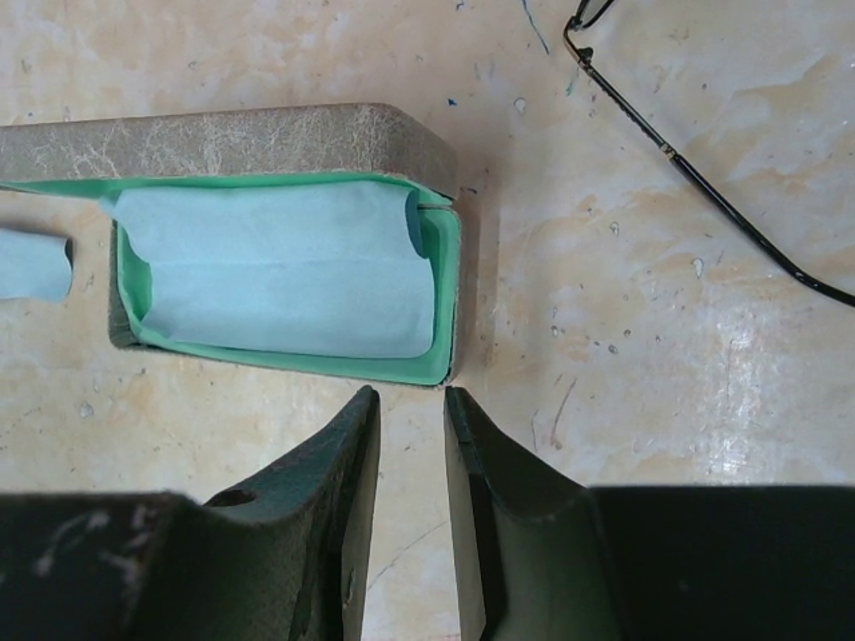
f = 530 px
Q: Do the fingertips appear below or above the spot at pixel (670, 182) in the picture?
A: Below
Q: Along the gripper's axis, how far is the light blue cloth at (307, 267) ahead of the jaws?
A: 3.0 inches
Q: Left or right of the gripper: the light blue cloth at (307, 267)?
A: Left
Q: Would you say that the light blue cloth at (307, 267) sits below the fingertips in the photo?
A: No
